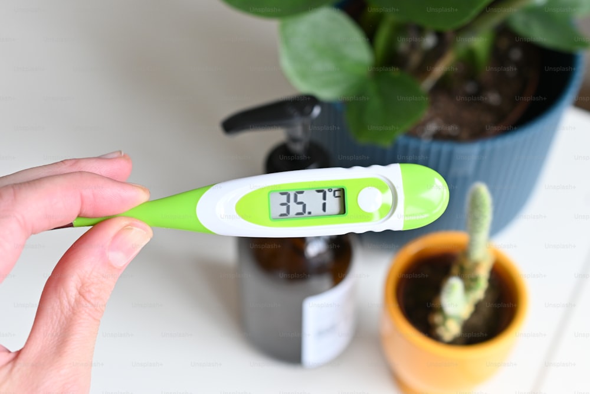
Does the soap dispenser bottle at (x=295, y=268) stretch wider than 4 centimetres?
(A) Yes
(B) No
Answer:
A
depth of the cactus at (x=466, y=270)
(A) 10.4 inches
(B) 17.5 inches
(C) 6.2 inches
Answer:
B
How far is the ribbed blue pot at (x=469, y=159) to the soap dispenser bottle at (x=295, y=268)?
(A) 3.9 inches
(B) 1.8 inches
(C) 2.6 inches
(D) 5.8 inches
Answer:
A
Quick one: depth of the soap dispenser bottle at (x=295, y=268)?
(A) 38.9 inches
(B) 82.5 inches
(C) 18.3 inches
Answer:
C
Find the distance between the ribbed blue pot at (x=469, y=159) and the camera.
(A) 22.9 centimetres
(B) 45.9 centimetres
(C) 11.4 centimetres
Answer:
B
